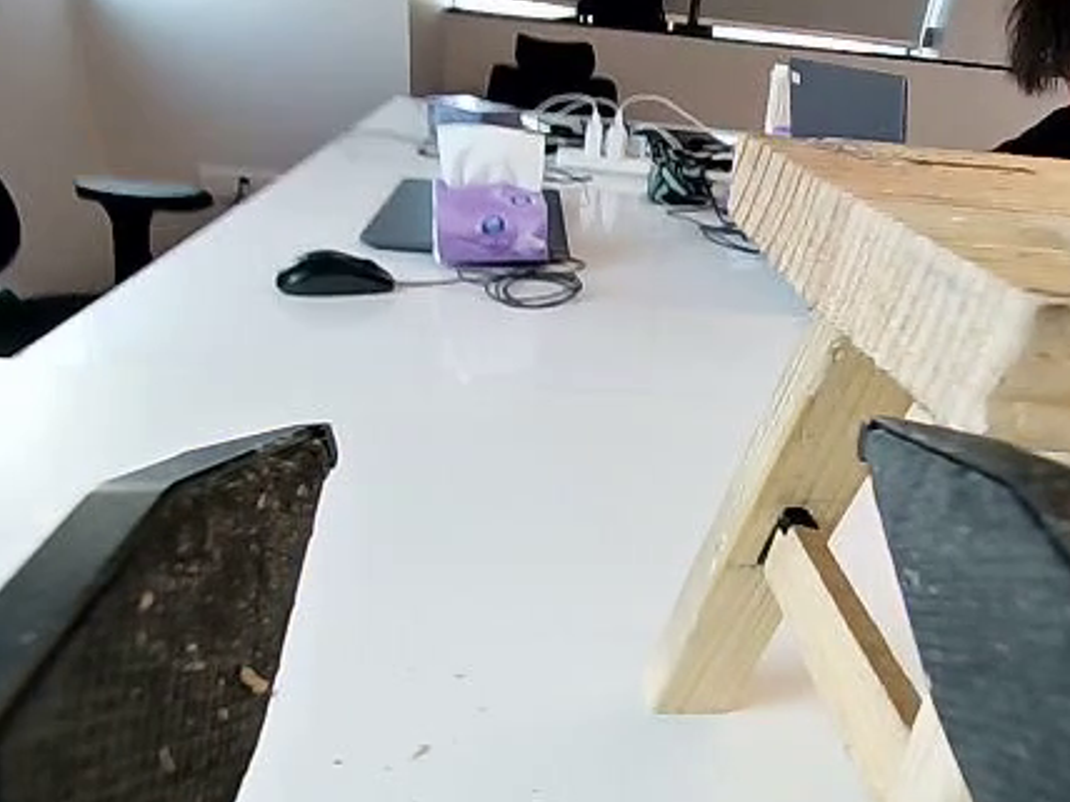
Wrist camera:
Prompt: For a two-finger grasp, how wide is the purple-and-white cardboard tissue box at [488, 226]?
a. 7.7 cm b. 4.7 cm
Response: a.

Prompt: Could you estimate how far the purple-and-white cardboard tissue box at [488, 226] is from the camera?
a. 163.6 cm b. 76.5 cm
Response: b.

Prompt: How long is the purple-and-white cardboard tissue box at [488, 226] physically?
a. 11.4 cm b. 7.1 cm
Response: a.

